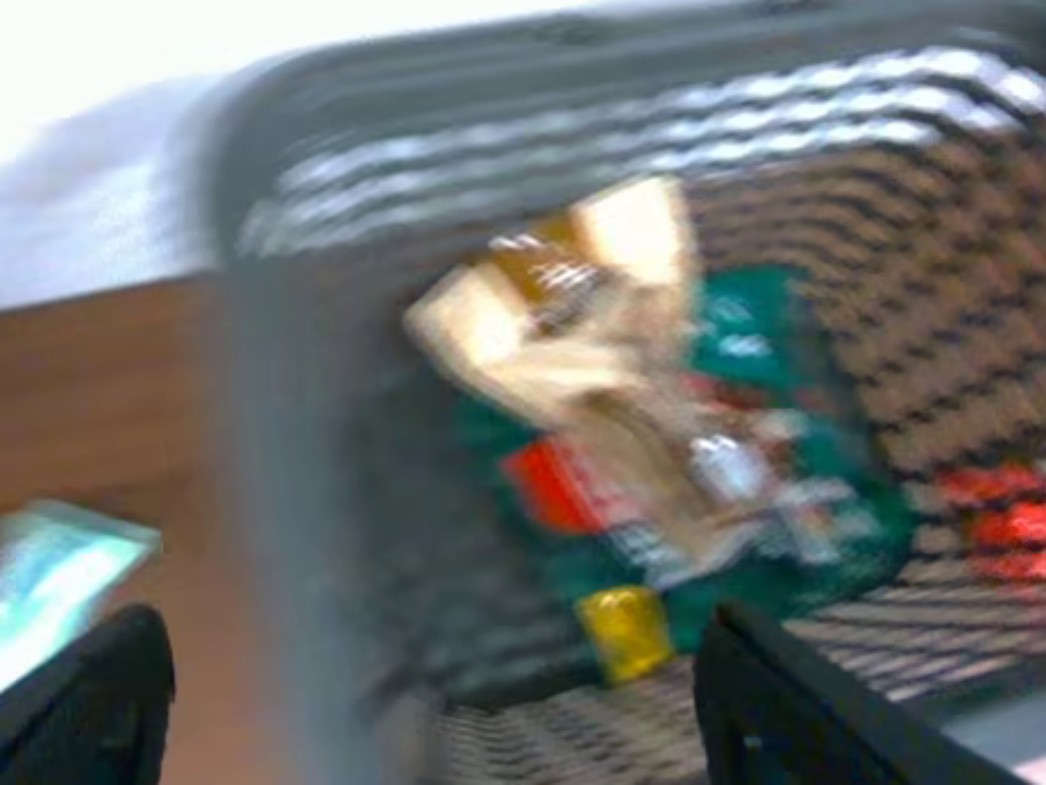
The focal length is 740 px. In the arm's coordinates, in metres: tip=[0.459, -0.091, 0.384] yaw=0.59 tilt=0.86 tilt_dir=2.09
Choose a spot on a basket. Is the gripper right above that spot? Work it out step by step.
Basket: at (908, 128)
Spot straight below the gripper: (400, 684)
Gap right in the picture ≈ 0.269 m
Gap up in the picture ≈ 0.285 m
Picture right, in the arm's axes = (cos(yaw), sin(yaw)) = (cos(0.59), sin(0.59)) = (0.831, 0.556)
Picture up, in the arm's axes = (-sin(yaw), cos(yaw)) = (-0.556, 0.831)
Move = gap right * picture right + gap up * picture up = 0.269 * (0.831, 0.556) + 0.285 * (-0.556, 0.831) = (0.065, 0.386) m
Goal = tip + move = (0.459, -0.091) + (0.065, 0.386) = (0.524, 0.295) m
Distance to move = sqrt(0.065^2 + 0.386^2) = 0.391 m
Lined up (within 0.02 m)? 0.391 >= 0.02, so no
